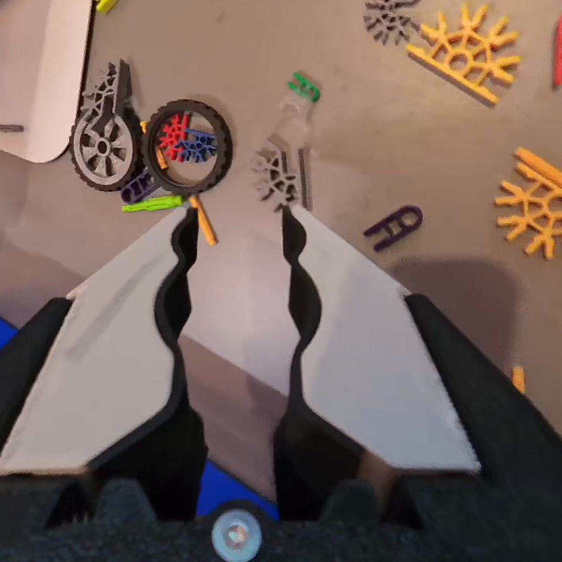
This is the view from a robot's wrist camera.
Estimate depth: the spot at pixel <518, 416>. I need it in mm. 74 mm
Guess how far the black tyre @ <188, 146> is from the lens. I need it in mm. 200 mm
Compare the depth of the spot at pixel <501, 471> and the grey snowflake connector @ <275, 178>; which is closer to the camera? The spot at pixel <501, 471>
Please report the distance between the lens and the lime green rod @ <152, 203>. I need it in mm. 214 mm
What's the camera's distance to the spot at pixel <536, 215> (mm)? 164 mm
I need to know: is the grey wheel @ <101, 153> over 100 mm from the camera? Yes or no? Yes
